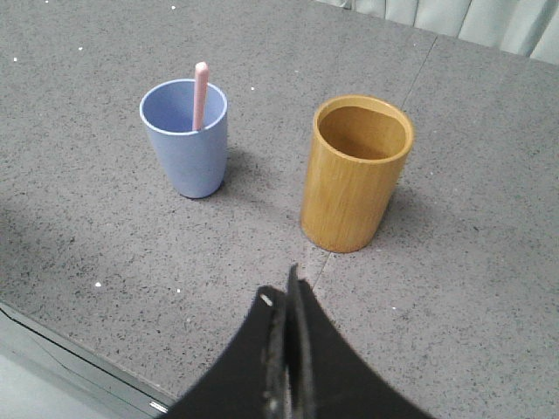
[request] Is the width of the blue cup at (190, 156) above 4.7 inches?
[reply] no
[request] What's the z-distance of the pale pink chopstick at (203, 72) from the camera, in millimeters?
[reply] Estimated at 274 millimeters.
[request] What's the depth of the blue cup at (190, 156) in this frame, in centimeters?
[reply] I'd say 39.3 centimeters.
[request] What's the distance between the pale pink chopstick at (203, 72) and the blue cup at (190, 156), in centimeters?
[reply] Roughly 13.0 centimeters.
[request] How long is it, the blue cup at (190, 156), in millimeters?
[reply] Probably 117 millimeters.
